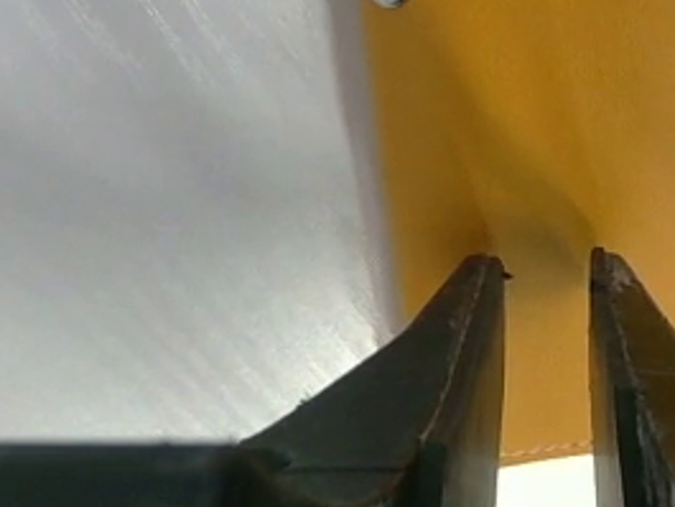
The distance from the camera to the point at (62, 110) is 13.4 cm.
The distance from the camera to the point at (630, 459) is 7.3 cm.
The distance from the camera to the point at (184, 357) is 15.8 cm.
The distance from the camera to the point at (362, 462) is 7.7 cm.
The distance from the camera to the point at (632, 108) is 13.4 cm.
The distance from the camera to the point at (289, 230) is 15.4 cm.
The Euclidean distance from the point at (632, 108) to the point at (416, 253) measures 4.0 cm.
